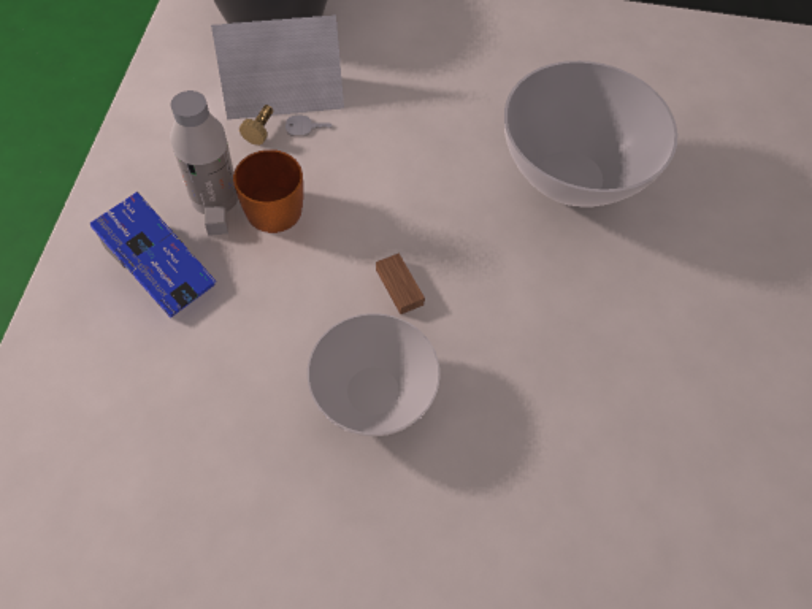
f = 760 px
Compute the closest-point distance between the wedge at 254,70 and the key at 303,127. 6mm.
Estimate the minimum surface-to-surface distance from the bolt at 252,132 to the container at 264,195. 50mm.
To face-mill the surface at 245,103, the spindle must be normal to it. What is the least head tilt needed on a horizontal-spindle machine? 30 deg.
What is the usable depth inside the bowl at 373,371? 41mm.
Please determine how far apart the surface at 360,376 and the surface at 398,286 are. 94mm.
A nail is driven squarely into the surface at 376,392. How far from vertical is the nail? 0 deg.
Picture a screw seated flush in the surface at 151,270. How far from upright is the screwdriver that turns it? 18 deg.
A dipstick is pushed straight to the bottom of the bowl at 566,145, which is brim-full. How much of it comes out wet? 79mm.
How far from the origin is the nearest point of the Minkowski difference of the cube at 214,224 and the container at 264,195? 15mm.
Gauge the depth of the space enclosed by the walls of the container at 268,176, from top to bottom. 49mm.
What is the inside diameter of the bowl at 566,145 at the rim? 159mm.
